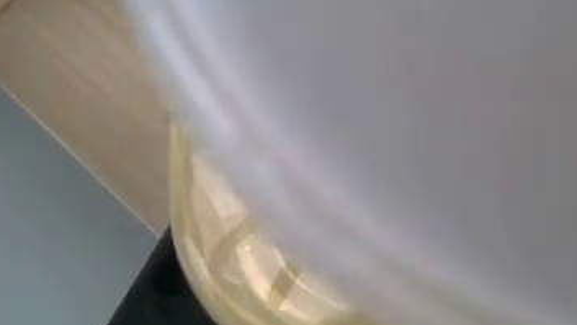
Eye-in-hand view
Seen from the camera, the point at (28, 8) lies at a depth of 21.3 in.
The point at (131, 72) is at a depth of 19.2 in.
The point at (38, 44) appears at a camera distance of 20.8 in.
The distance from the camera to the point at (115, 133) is 18.4 in.
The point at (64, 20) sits 20.9 in from the camera.
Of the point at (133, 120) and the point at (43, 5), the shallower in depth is the point at (133, 120).
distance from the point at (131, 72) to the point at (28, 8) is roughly 5.5 in
